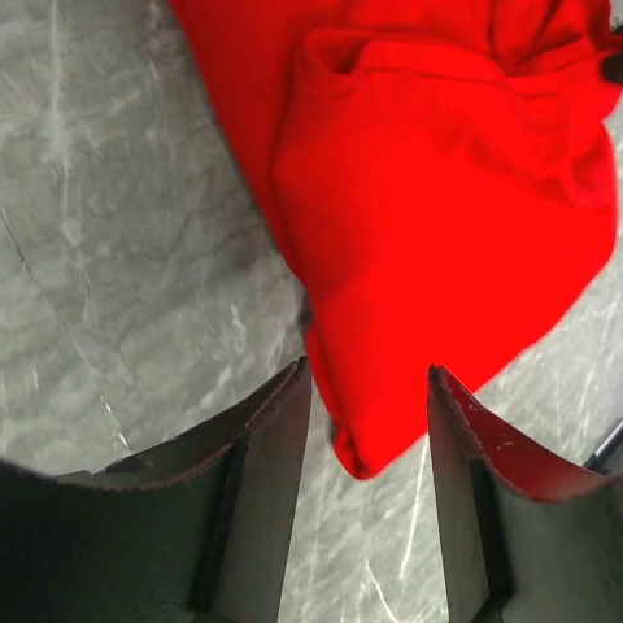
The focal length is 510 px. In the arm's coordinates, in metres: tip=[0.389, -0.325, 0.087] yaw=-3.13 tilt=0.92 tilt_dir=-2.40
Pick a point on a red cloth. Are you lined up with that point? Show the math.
Red cloth: at (423, 149)
Where the gripper would land if lowered vertically: (249, 318)
Error right in the image ≈ 0.057 m
Error up in the image ≈ 0.062 m
Image right, in the arm's axes = (cos(yaw), sin(yaw)) = (cos(-3.13), sin(-3.13)) = (-1.000, -0.012)
Image up, in the arm's axes = (-sin(yaw), cos(yaw)) = (0.012, -1.000)
Move = error right × image right + error up × image up = 0.057 × (-1.000, -0.012) + 0.062 × (0.012, -1.000) = (-0.056, -0.063) m
New position = tip + move = (0.389, -0.325) + (-0.056, -0.063) = (0.333, -0.388) m
Distance to move = √((-0.056)² + (-0.063)²) = 0.084 m
Lined up (within 0.02 m)? 0.084 ≥ 0.02, so no
